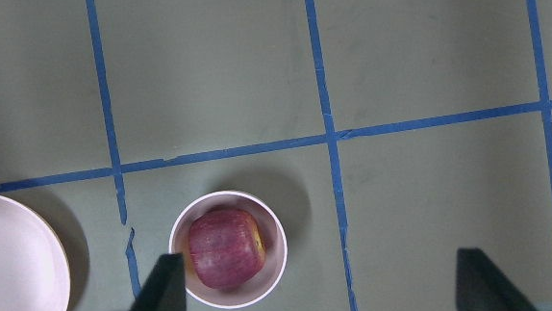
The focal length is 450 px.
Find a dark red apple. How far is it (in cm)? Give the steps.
Location: (226, 246)
Edge pixels: (214, 211), (238, 285)
Size in the image = sqrt((238 - 214)^2 + (285 - 211)^2) = 78 px
Real size ≈ 7.6 cm
Distance from the camera = focal length * real size / size in the image = 450 * 7.6 / 78 = 43.8 cm
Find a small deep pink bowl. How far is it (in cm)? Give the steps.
Location: (264, 281)
Edge pixels: (205, 194), (254, 302)
Size in the image = sqrt((254 - 205)^2 + (302 - 194)^2) = 119 px
Real size ≈ 11.9 cm
Distance from the camera = focal length * real size / size in the image = 450 * 11.9 / 119 = 45.0 cm
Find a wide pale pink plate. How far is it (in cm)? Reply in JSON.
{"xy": [20, 260], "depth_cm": 50.9}
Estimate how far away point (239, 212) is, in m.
0.461
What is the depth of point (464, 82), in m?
0.491
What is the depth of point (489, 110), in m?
0.491
